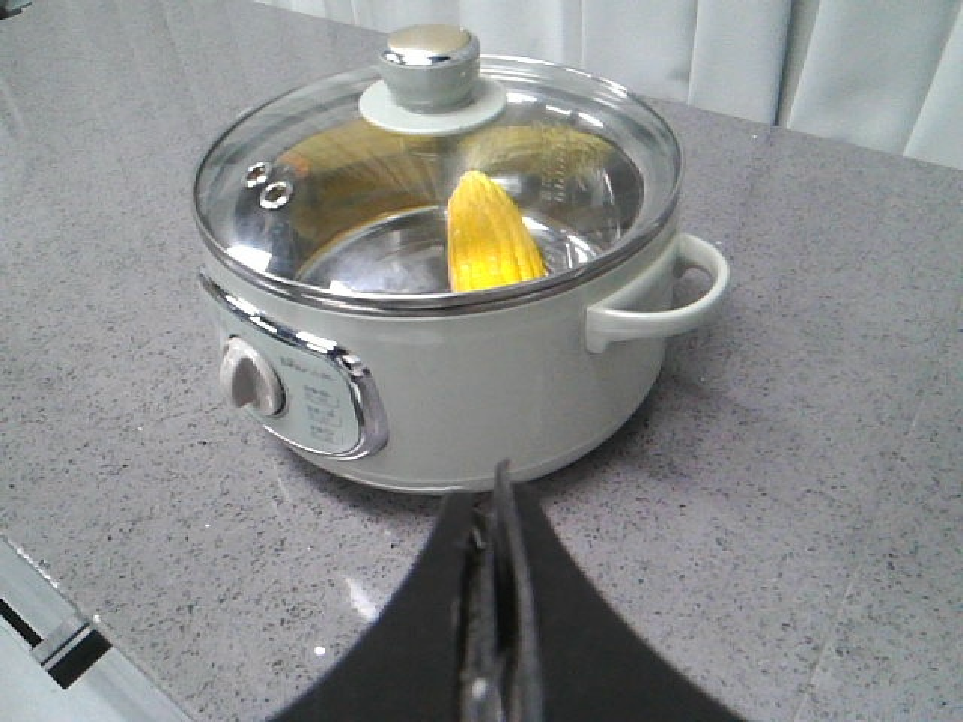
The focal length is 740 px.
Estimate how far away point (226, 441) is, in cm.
42.2
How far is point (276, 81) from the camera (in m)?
0.801
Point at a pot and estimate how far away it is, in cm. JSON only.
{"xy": [402, 382], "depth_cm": 30.7}
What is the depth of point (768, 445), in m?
0.402
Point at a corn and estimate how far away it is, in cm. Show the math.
Position in the image: (492, 251)
Edges: (448, 236), (522, 221)
Size in pixels = √((522 − 448)² + (236 − 221)²) = 76 px
Actual size ≈ 4.2 cm
Depth = focal length × actual size / size in pixels = 740 × 4.2 / 76 = 40.9 cm
